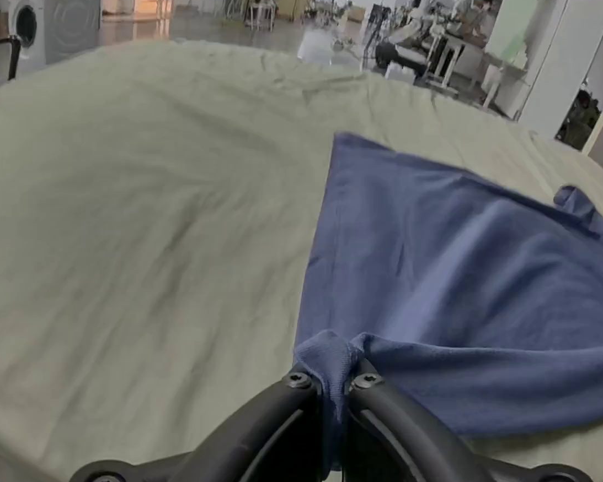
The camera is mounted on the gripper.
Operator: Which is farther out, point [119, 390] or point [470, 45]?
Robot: Farther: point [470, 45]
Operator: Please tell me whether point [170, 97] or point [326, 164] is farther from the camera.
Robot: Point [170, 97] is farther.
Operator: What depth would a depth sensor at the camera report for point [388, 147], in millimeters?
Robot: Looks like 461 mm.
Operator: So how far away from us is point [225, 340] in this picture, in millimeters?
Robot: It's roughly 199 mm from the lens.
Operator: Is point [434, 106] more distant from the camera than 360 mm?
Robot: yes
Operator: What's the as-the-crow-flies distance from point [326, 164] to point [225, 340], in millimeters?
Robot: Straight line: 266 mm.
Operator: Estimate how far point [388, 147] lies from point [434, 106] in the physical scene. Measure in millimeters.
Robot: My estimate is 453 mm.
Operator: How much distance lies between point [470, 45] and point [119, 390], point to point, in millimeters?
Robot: Approximately 4512 mm.
